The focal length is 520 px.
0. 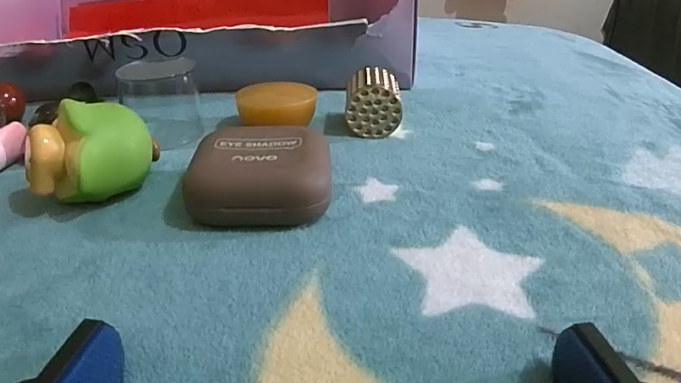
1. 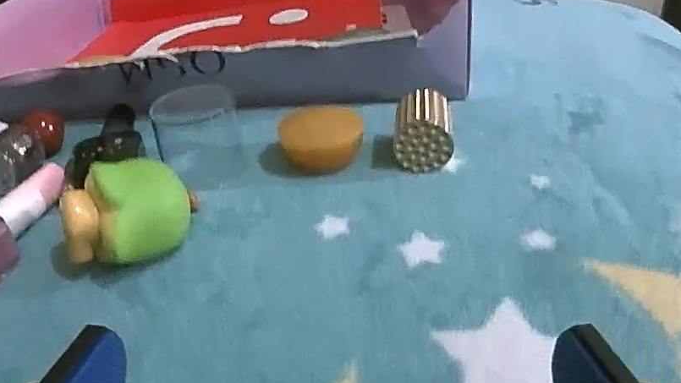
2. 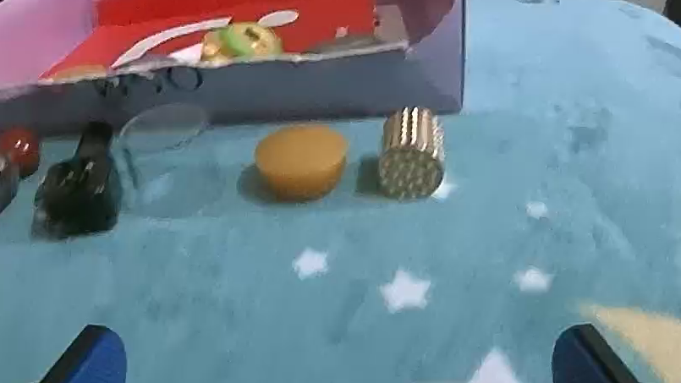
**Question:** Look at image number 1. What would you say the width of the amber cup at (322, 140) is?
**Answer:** 35 mm

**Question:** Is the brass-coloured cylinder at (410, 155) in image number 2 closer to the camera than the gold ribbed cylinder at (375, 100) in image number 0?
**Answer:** Yes

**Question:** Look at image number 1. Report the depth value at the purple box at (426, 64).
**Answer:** 252 mm

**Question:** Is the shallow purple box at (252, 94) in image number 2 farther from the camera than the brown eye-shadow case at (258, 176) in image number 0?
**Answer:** Yes

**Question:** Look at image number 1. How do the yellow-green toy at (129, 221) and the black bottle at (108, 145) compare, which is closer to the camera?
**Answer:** The yellow-green toy

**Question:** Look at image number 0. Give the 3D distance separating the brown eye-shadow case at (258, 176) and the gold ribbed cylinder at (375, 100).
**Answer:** 81 mm

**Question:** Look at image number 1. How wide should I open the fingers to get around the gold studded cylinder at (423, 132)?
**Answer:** 23 mm

